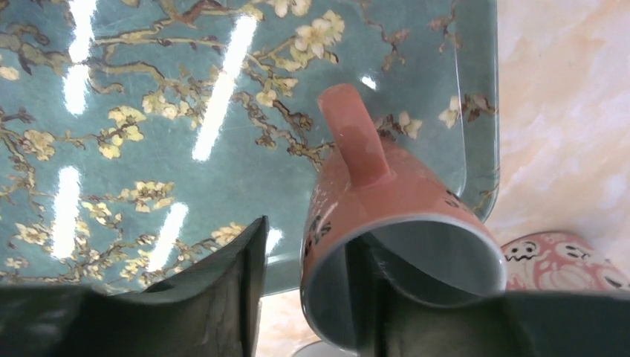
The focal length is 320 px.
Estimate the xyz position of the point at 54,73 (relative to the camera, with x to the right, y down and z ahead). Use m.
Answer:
(-0.124, -0.051, 0.151)

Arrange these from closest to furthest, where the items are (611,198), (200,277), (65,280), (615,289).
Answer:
(200,277) < (615,289) < (611,198) < (65,280)

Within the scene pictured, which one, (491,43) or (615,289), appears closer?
(491,43)

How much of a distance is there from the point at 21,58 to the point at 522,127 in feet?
0.833

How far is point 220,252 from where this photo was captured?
107mm

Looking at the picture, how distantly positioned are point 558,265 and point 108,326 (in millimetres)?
228

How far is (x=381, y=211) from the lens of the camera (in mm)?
99

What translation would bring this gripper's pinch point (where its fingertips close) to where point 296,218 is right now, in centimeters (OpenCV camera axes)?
(-0.8, 0.3, 4.9)

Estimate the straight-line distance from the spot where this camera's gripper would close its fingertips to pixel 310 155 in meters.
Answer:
0.044

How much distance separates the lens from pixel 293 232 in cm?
20.4

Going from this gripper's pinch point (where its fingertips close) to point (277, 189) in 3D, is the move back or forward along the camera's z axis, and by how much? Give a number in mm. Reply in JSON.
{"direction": "forward", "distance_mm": 38}

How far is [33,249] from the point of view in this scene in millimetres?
207

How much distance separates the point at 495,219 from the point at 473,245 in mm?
114

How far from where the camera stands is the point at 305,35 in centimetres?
14.6

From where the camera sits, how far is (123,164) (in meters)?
0.176

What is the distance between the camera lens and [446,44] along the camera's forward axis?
0.150 m

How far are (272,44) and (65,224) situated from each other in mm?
169

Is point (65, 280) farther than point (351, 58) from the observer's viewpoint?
Yes

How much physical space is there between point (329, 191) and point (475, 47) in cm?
9.4

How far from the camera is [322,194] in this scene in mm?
137

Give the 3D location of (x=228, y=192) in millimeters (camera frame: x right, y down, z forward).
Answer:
(-51, 7, 187)

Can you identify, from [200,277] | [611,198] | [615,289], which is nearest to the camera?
[200,277]

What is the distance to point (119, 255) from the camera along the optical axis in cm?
21.1

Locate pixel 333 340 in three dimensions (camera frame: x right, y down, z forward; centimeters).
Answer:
(0.7, 5.8, 11.6)

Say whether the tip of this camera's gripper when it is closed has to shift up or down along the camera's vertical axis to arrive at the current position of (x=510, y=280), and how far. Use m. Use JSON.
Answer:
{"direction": "down", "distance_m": 0.043}

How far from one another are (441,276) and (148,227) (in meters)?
0.180
